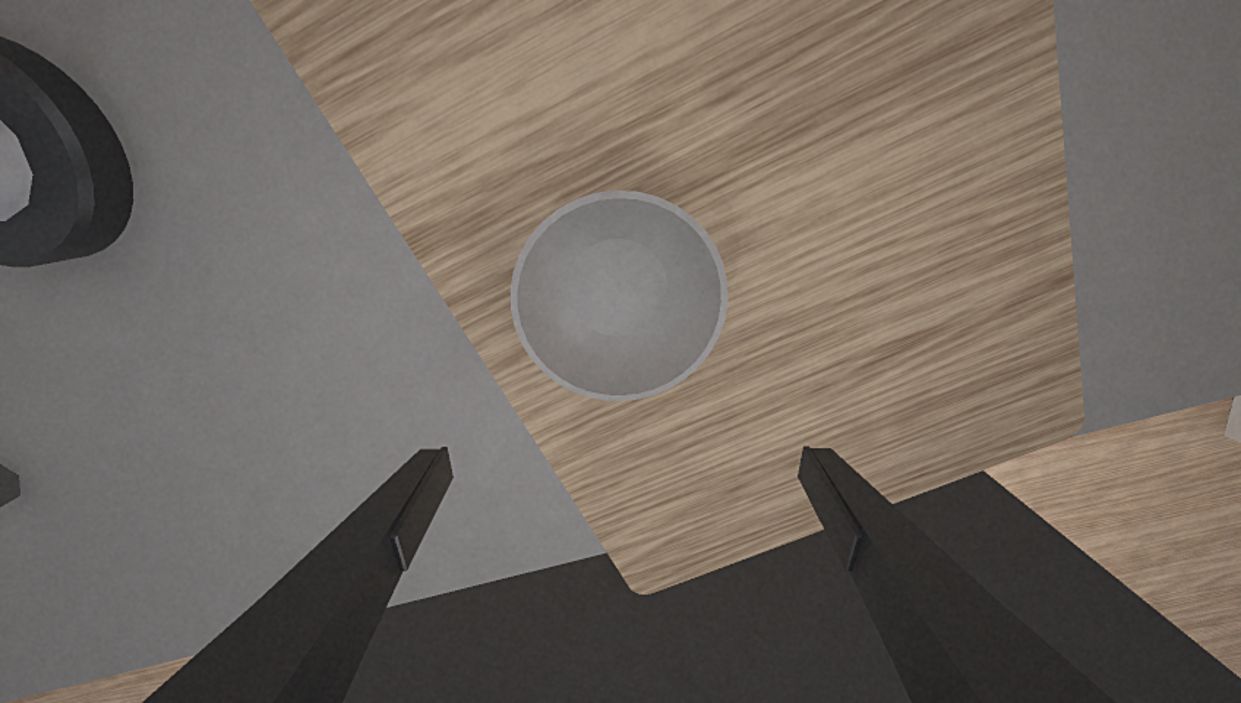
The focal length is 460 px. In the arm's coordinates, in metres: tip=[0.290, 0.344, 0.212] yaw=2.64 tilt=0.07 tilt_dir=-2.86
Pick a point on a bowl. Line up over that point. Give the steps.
Bowl: at (619, 295)
Where the gripper would land: (611, 297)
Error right in the picture ~ 0.004 m
Error up in the picture ~ 0.001 m
Picture right, in the arm's axes = (cos(yaw), sin(yaw)) = (cos(2.64), sin(2.64)) = (-0.877, 0.481)
Picture up, in the arm's axes = (-sin(yaw), cos(yaw)) = (-0.481, -0.877)
Move = error right * picture right + error up * picture up = 0.004 * (-0.877, 0.481) + 0.001 * (-0.481, -0.877) = (-0.004, 0.001) m
New position = tip + move = (0.290, 0.344) + (-0.004, 0.001) = (0.286, 0.345) m
Length of the move = sqrt((-0.004)**2 + 0.001**2) = 0.004 m
Lined up before moving (within 0.02 m)? 0.004 < 0.02, so yes
